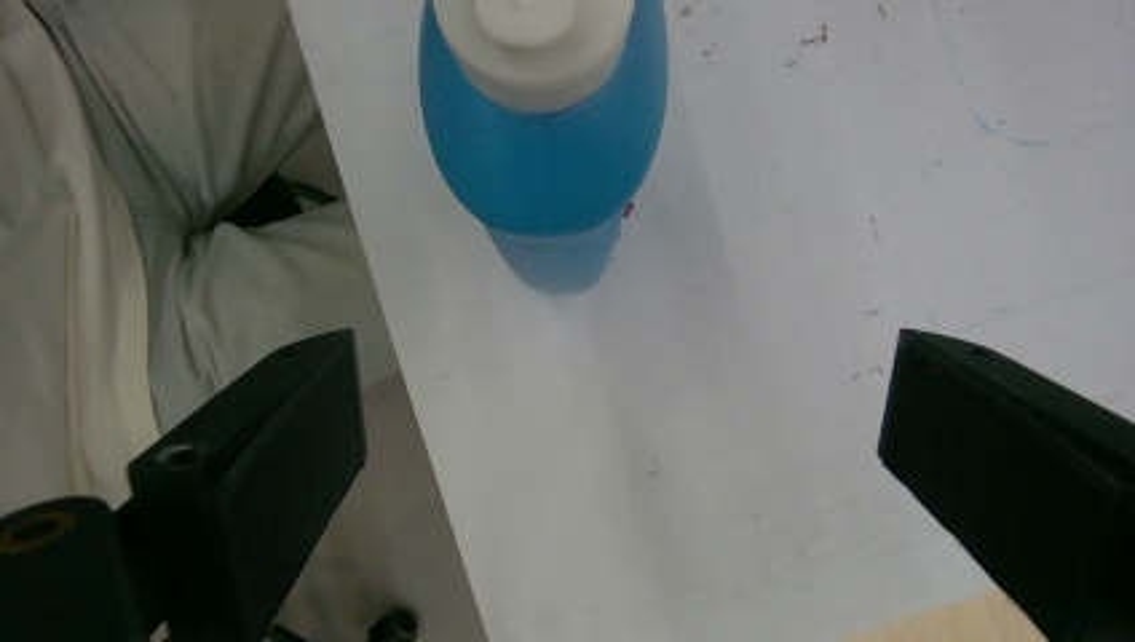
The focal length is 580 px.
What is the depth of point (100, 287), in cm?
37.1
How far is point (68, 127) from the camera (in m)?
0.386
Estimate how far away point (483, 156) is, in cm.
11.7
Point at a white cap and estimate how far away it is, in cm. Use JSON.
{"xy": [536, 46], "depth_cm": 8.8}
